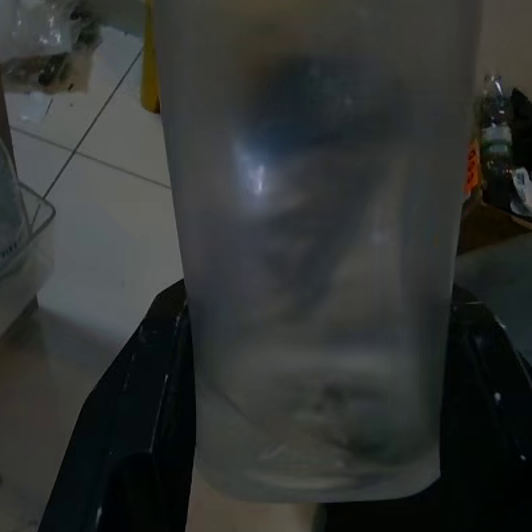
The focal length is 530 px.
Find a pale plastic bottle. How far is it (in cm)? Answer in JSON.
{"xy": [319, 23], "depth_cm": 6.5}
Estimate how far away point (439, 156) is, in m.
0.071
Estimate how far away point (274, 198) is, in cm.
7.2
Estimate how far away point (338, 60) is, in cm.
6.6
